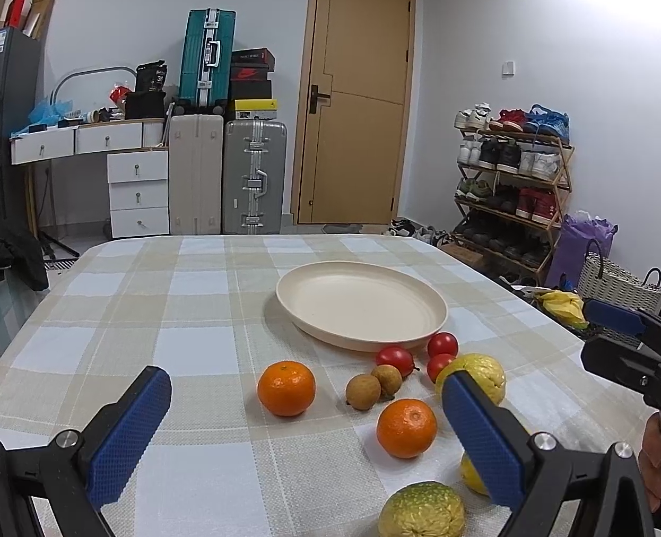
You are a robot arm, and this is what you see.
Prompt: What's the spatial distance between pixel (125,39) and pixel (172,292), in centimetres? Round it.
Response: Around 253 centimetres.

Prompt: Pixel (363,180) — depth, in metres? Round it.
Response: I'd say 2.94 metres.

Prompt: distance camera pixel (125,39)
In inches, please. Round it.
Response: Estimated at 65 inches.

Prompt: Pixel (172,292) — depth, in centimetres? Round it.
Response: Pixel (172,292) sits about 44 centimetres away.

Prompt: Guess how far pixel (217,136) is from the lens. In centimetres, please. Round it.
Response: The depth is 183 centimetres.

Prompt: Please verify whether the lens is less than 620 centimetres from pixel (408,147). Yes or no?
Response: Yes.

